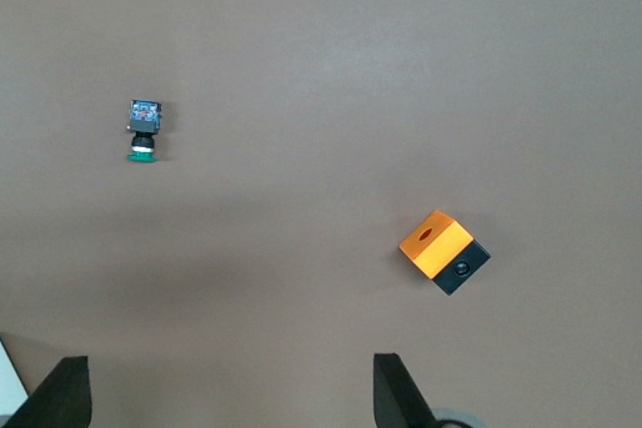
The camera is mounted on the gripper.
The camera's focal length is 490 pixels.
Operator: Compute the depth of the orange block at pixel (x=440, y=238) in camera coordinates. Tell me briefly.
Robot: The camera sees the orange block at pixel (x=440, y=238) at a depth of 57.9 centimeters.
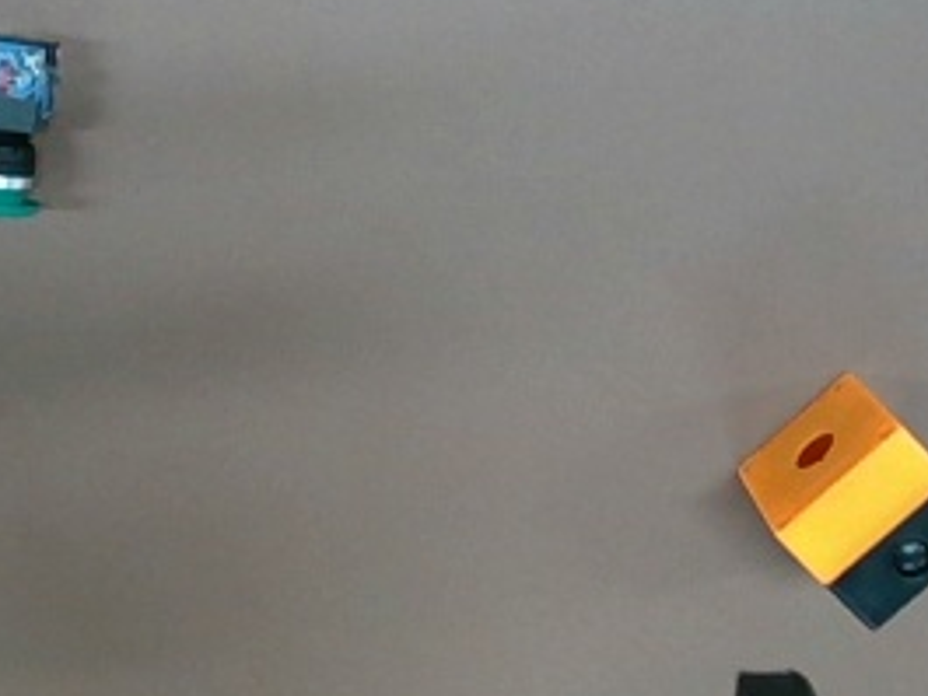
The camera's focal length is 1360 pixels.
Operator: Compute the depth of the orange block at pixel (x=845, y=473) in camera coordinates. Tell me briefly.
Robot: The camera sees the orange block at pixel (x=845, y=473) at a depth of 57.3 centimeters.
